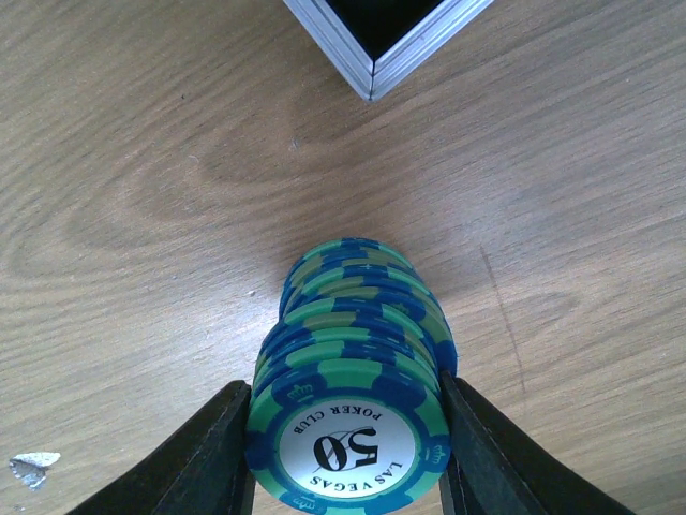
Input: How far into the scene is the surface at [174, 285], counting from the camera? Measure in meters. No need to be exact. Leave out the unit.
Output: 0.12
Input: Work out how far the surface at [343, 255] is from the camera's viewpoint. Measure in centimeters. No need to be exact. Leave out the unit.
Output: 10
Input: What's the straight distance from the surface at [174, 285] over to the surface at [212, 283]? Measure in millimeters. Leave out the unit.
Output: 11
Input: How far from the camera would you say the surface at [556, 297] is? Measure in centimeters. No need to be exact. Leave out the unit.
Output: 12
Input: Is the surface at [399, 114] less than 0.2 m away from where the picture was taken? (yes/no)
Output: Yes.
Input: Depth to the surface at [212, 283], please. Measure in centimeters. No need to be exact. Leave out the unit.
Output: 12
